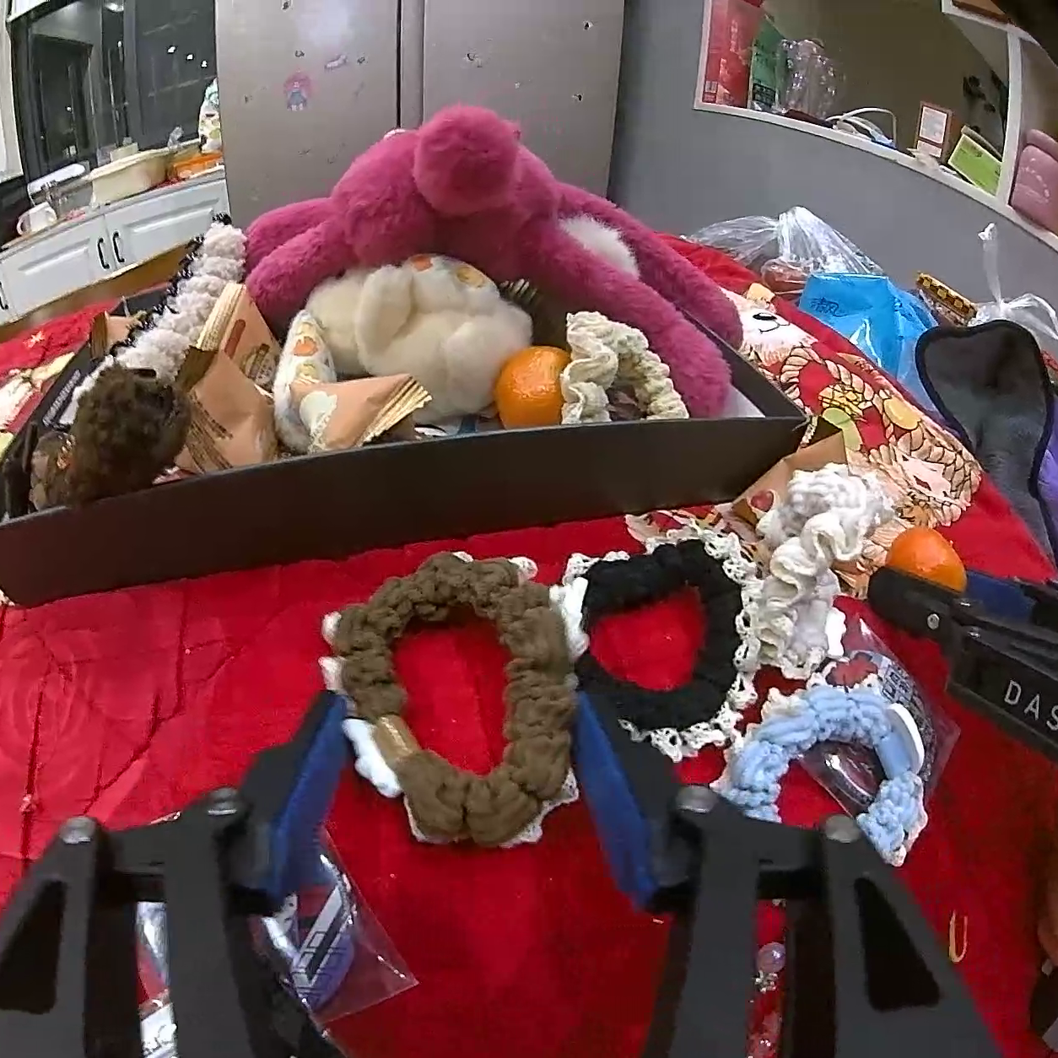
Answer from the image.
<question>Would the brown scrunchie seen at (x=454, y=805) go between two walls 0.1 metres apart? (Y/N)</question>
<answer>Y</answer>
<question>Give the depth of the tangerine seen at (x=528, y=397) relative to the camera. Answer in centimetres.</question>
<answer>roughly 16.4 centimetres</answer>
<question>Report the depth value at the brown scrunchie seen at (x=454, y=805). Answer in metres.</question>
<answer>roughly 0.098 metres</answer>
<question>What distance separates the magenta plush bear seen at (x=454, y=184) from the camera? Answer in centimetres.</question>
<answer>roughly 11.9 centimetres</answer>
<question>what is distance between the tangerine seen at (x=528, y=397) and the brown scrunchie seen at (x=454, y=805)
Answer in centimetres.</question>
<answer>roughly 12.6 centimetres</answer>
